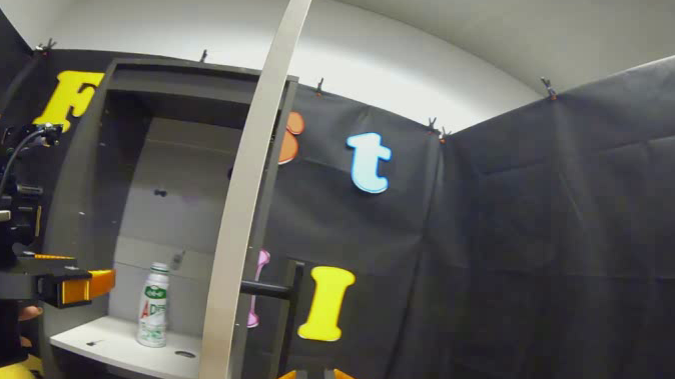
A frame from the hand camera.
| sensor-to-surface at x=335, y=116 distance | 1.35 m |
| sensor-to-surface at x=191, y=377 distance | 0.36 m |
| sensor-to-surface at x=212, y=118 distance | 0.78 m |
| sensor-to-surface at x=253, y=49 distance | 1.41 m |
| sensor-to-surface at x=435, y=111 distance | 1.67 m |
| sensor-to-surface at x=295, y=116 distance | 1.28 m |
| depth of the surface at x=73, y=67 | 0.96 m |
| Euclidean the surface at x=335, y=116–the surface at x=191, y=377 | 1.22 m |
